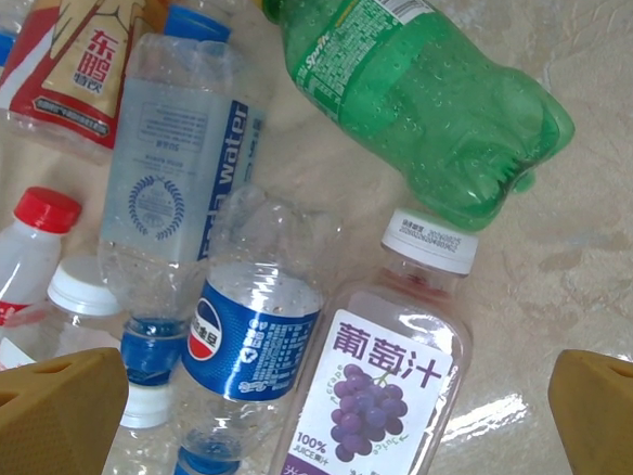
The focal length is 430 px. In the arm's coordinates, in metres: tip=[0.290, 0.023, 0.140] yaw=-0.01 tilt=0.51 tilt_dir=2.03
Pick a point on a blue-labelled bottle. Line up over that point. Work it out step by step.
Blue-labelled bottle: pixel (250, 337)
Going straight down, the gripper lands at: (391, 293)
Error right in the image ~ -0.057 m
Error up in the image ~ -0.019 m
Image right, in the arm's axes = (cos(yaw), sin(yaw)) = (cos(-0.01), sin(-0.01)) = (1.000, -0.010)
Image up, in the arm's axes = (-sin(yaw), cos(yaw)) = (0.010, 1.000)
Move = error right * image right + error up * image up = -0.057 * (1.000, -0.010) + (-0.019) * (0.010, 1.000) = (-0.057, -0.018) m
Target = tip + move = (0.290, 0.023) + (-0.057, -0.018) = (0.233, 0.005) m
Distance to move = sqrt((-0.057)**2 + (-0.018)**2) = 0.060 m
Lined up before the move (within 0.02 m)? 0.060 >= 0.02, so no
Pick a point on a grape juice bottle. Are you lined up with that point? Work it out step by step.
Grape juice bottle: pixel (386, 390)
Going straight down, the gripper lands at: (391, 293)
Error right in the image ~ -0.003 m
Error up in the image ~ -0.043 m
Image right, in the arm's axes = (cos(yaw), sin(yaw)) = (cos(-0.01), sin(-0.01)) = (1.000, -0.010)
Image up, in the arm's axes = (-sin(yaw), cos(yaw)) = (0.010, 1.000)
Move = error right * image right + error up * image up = -0.003 * (1.000, -0.010) + (-0.043) * (0.010, 1.000) = (-0.003, -0.043) m
Target = tip + move = (0.290, 0.023) + (-0.003, -0.043) = (0.287, -0.020) m
Distance to move = sqrt((-0.003)**2 + (-0.043)**2) = 0.043 m
Lined up (within 0.02 m)? 0.043 >= 0.02, so no
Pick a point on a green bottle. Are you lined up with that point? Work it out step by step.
Green bottle: pixel (425, 88)
Going straight down, the gripper lands at: (391, 293)
Error right in the image ~ 0.015 m
Error up in the image ~ 0.078 m
Image right, in the arm's axes = (cos(yaw), sin(yaw)) = (cos(-0.01), sin(-0.01)) = (1.000, -0.010)
Image up, in the arm's axes = (-sin(yaw), cos(yaw)) = (0.010, 1.000)
Move = error right * image right + error up * image up = 0.015 * (1.000, -0.010) + 0.078 * (0.010, 1.000) = (0.016, 0.078) m
Target = tip + move = (0.290, 0.023) + (0.016, 0.078) = (0.306, 0.101) m
Distance to move = sqrt(0.016**2 + 0.078**2) = 0.080 m
Lined up (within 0.02 m)? 0.080 >= 0.02, so no
